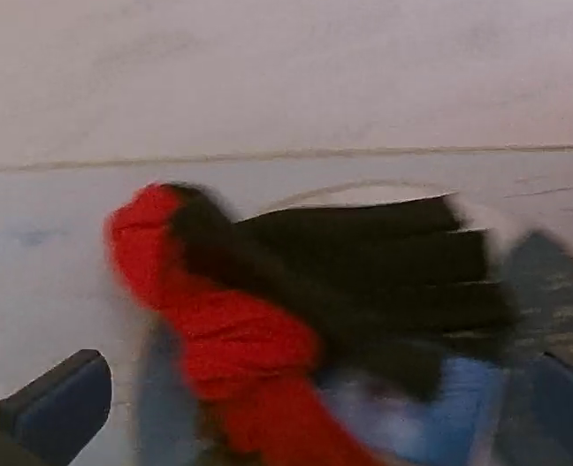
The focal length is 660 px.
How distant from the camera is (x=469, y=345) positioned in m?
0.289

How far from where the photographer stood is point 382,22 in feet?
1.353

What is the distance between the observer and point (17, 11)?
395 millimetres

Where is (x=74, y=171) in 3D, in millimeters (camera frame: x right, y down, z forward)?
(-109, -31, 329)

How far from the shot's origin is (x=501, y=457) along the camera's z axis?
0.868ft

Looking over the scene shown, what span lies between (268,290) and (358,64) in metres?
0.200

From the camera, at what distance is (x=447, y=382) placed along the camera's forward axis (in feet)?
0.819

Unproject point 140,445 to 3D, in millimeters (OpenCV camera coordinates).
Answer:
(-60, 86, 256)

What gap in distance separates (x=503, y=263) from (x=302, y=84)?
5.98 inches

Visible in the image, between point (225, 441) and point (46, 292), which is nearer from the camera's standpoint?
point (225, 441)

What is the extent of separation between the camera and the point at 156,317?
0.945 ft

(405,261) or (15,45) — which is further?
(15,45)

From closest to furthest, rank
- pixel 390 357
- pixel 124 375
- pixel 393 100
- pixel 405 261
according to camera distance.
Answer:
pixel 390 357, pixel 124 375, pixel 405 261, pixel 393 100

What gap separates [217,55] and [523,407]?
0.847 feet

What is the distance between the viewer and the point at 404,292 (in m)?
0.299

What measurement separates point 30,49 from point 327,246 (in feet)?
0.731

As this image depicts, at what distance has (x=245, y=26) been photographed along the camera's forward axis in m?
0.399

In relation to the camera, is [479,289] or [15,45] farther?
[15,45]

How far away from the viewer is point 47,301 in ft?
0.945

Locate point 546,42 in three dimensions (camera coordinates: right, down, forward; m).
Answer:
(0.179, -0.131, 0.420)

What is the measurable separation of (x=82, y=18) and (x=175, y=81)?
0.288 ft

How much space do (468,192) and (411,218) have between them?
0.042 meters

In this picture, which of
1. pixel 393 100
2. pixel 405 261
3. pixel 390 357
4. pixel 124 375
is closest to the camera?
pixel 390 357
